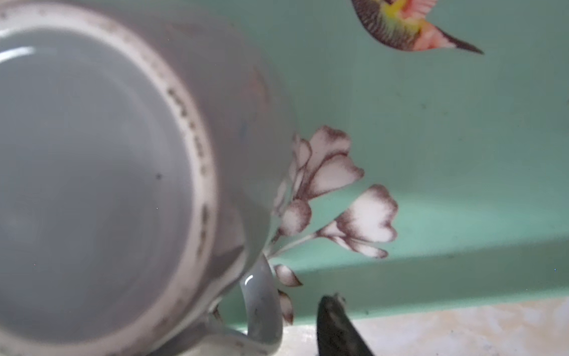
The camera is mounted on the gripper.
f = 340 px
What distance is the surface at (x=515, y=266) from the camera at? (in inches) About 6.0 inches
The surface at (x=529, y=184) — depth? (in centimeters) About 15.3 centimeters
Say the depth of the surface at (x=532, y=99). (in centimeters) About 14.5 centimeters
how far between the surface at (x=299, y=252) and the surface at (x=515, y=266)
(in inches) About 3.3 inches
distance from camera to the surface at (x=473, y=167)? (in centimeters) About 15.1 centimeters
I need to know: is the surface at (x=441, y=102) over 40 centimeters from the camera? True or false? False
